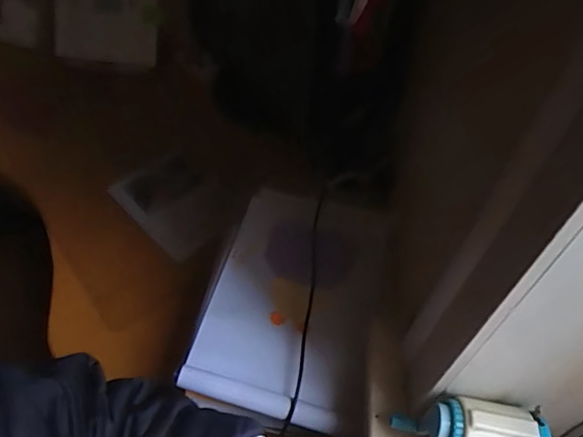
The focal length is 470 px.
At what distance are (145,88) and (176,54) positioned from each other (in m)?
0.108

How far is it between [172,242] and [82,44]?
0.522 m

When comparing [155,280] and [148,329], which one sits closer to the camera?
[148,329]

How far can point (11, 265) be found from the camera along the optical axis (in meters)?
1.559

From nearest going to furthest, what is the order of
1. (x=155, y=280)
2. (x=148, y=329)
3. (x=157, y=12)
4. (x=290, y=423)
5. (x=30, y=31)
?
(x=290, y=423) < (x=148, y=329) < (x=155, y=280) < (x=157, y=12) < (x=30, y=31)

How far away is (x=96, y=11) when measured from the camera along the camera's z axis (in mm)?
900

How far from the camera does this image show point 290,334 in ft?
1.587

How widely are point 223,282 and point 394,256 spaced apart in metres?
0.204

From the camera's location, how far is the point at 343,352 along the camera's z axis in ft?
1.552

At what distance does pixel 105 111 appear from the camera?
1.012m

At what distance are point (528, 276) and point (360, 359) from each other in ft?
0.856

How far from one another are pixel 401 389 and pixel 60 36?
0.933 metres

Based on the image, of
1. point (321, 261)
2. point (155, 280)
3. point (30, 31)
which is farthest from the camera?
point (30, 31)

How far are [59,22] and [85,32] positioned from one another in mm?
50

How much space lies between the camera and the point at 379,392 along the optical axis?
0.399 metres

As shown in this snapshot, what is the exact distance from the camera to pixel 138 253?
702 mm

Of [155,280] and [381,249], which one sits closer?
[381,249]

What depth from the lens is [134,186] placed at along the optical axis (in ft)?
2.496

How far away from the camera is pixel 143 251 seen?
0.705 metres

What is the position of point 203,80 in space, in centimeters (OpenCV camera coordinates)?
(-19.6, -30.6, 102.0)

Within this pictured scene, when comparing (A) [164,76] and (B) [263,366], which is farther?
(A) [164,76]

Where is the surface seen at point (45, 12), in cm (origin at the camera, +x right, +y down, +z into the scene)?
(-53.0, -44.2, 97.0)

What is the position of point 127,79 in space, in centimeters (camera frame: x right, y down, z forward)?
(-36.0, -30.4, 99.6)
